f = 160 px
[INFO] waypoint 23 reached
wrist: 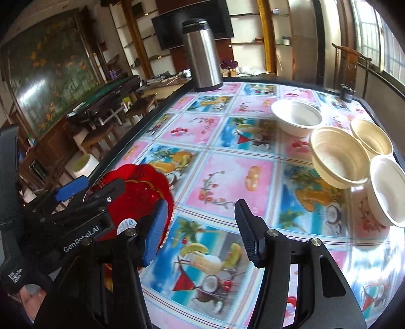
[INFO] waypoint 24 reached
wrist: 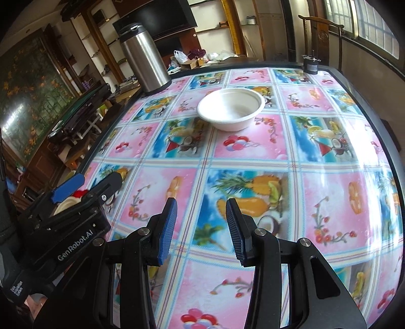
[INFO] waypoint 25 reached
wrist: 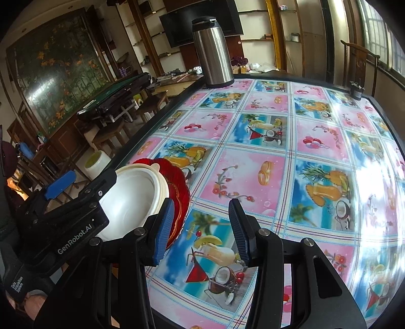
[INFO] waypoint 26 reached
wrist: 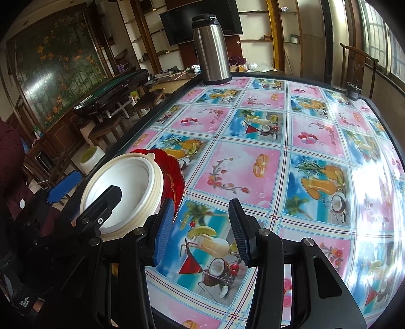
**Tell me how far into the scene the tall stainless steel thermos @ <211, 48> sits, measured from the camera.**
Approx. 46.7 centimetres

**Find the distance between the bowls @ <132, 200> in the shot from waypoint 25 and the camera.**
Approx. 24.1 centimetres

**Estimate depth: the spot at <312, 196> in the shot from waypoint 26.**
Approx. 19.2 centimetres

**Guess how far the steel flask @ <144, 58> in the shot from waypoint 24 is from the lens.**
Approx. 43.9 centimetres

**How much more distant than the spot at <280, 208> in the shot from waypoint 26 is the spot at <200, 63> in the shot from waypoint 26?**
Approx. 33.9 centimetres

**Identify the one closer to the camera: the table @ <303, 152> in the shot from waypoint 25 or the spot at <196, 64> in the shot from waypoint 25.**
The table @ <303, 152> in the shot from waypoint 25

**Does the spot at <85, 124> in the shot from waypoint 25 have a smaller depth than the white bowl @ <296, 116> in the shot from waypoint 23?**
No

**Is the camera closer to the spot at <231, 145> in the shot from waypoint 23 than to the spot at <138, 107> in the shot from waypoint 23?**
Yes

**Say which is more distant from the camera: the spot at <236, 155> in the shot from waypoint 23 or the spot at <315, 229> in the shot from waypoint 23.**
The spot at <236, 155> in the shot from waypoint 23

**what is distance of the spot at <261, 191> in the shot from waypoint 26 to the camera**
Approx. 22.3 centimetres

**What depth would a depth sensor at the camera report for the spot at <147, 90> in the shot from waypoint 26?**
Approx. 248.9 centimetres

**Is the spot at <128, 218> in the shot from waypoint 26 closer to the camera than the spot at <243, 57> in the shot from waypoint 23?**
Yes

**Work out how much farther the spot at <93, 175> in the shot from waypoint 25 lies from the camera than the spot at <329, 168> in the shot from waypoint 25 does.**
Approx. 98.2 centimetres

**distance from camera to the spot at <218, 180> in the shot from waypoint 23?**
Approx. 26.6 centimetres

